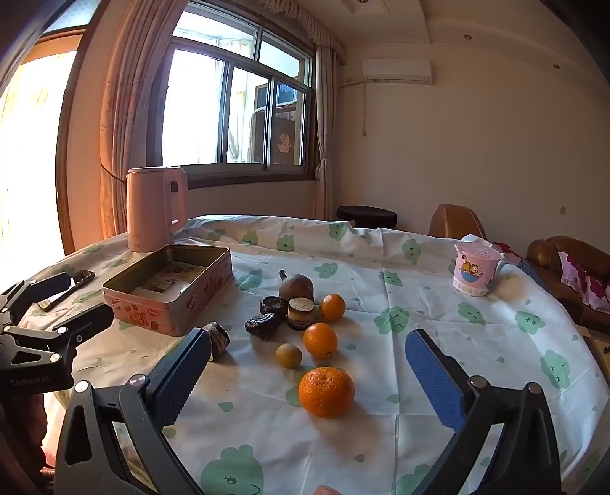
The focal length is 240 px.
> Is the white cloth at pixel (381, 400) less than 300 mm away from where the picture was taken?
yes
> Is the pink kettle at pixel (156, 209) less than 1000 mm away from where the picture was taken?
yes
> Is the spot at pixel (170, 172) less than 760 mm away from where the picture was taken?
yes
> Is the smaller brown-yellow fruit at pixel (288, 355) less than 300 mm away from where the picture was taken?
yes
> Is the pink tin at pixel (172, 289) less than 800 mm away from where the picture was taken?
yes
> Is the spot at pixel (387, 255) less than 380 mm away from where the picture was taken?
no
